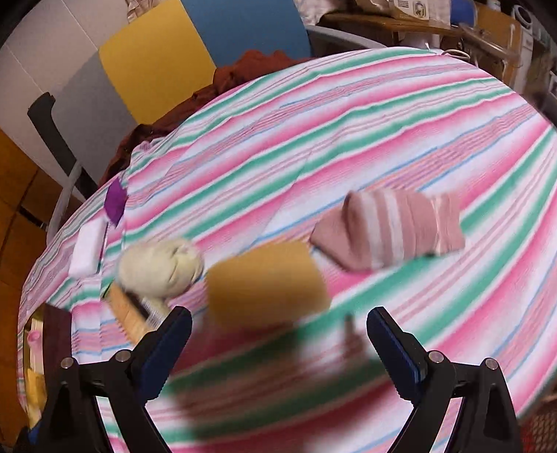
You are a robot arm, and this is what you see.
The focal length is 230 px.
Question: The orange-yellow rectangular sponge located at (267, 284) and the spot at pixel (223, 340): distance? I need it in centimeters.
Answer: Straight line: 7.1 cm.

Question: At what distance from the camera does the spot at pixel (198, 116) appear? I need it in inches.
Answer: I'd estimate 12.9 in.

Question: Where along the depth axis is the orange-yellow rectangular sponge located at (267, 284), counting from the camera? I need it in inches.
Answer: That's 4.5 in.

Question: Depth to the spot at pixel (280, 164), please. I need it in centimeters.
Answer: Looks like 22.7 cm.

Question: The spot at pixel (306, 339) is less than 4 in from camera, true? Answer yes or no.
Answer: no

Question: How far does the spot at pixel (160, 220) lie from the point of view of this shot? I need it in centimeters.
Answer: Estimated at 23.5 cm.

